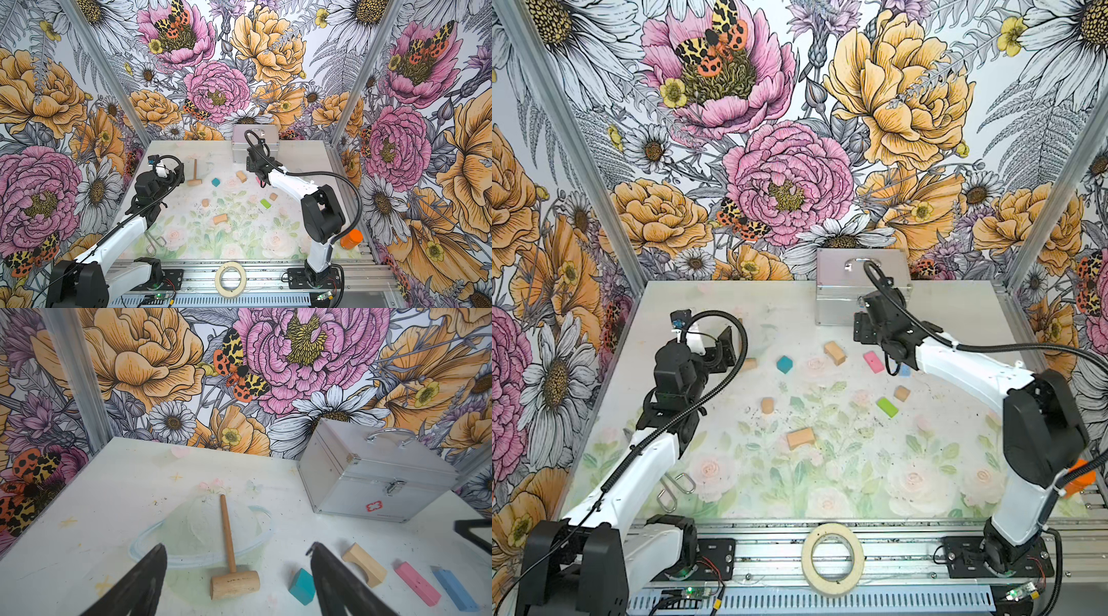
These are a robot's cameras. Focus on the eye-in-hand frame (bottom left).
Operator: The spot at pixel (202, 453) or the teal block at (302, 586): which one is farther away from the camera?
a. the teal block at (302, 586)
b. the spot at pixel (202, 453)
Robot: b
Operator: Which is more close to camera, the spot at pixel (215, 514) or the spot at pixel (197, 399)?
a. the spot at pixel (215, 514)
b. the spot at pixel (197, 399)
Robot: a
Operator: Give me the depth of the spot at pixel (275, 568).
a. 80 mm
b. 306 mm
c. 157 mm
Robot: b
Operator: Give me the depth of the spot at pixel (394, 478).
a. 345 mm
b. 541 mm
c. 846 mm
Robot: a
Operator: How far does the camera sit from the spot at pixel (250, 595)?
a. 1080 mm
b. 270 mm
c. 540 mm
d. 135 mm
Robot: b
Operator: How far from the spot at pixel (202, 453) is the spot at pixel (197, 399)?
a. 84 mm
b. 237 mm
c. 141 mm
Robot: c
